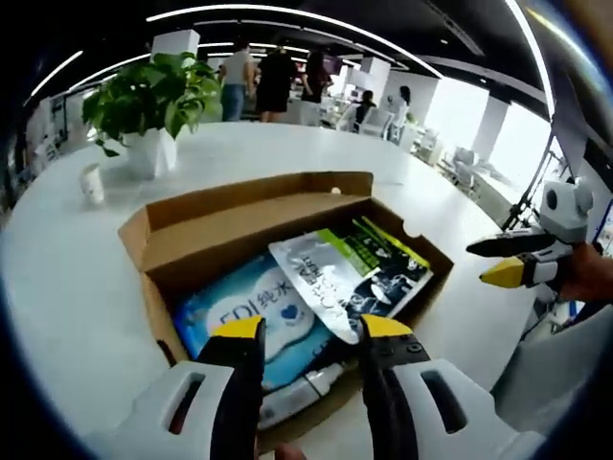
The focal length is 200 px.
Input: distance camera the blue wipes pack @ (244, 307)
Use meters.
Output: 0.167 meters
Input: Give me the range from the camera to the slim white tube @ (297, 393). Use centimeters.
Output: 12.8 centimeters
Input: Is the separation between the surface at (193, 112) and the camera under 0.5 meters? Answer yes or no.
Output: yes
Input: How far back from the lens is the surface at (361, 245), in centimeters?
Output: 22.4 centimeters
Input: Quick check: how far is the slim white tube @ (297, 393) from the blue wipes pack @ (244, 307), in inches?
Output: 3.6 inches
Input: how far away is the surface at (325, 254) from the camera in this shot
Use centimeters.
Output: 19.8 centimeters
